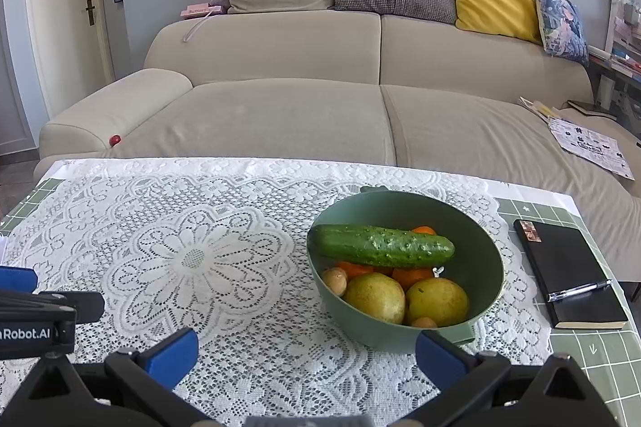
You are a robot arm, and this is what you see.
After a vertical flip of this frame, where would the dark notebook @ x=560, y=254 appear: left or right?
right

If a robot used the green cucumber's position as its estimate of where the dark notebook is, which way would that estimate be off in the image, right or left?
left

